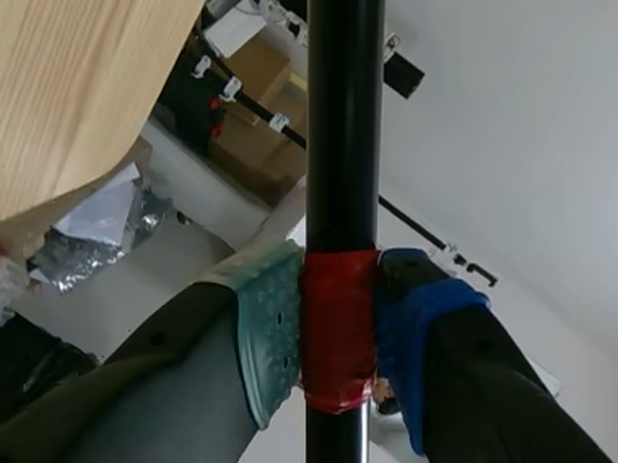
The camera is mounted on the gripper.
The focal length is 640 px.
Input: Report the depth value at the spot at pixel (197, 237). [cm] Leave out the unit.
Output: 241.5
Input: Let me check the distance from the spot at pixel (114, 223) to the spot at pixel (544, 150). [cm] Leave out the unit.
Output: 127.8
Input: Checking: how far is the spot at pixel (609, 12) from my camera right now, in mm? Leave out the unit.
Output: 1317
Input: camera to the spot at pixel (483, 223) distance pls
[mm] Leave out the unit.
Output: 2255
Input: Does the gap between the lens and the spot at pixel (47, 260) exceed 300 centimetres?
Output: no
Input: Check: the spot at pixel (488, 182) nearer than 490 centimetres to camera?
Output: yes
